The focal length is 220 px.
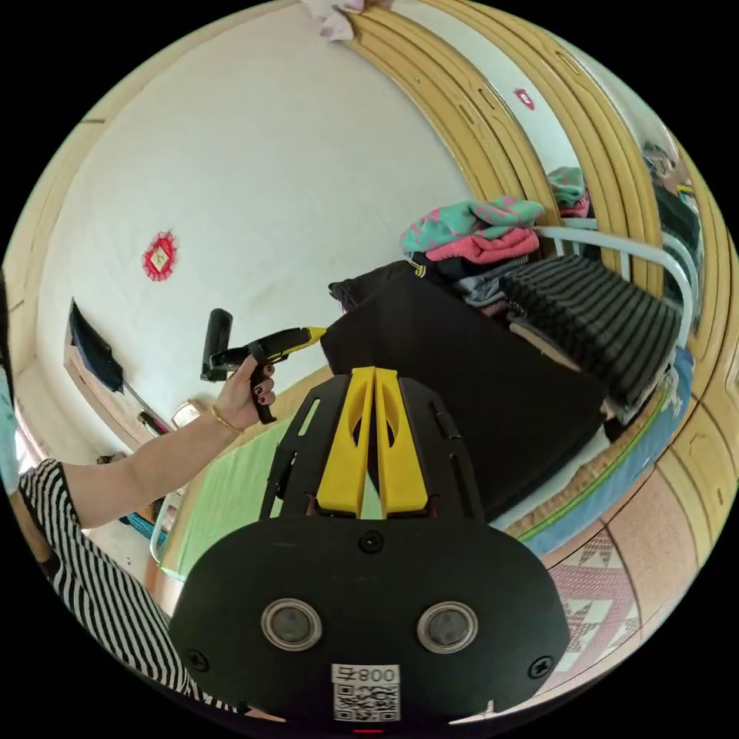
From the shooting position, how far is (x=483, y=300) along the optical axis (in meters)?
0.402

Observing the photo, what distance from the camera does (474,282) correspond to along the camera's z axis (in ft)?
1.354

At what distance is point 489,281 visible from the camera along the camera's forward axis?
1.325 feet
